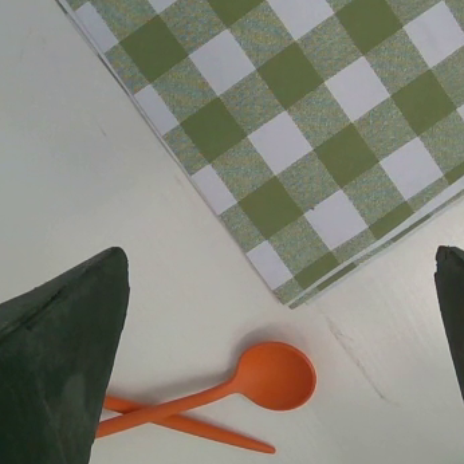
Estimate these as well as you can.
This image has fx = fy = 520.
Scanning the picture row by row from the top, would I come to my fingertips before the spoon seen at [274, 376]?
Yes.
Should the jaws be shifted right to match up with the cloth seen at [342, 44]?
yes
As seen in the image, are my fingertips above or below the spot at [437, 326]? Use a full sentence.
In the image, the fingertips are above the spot at [437, 326].
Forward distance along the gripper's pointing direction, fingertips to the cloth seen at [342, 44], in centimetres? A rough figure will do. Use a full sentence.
Ignoring sideways offset, the cloth seen at [342, 44] is ahead of the fingertips along the gripper's axis by 15 cm.
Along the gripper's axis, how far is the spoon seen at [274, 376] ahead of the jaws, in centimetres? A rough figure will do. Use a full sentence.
The gripper's remaining advance to be level with the spoon seen at [274, 376] is 3 cm.
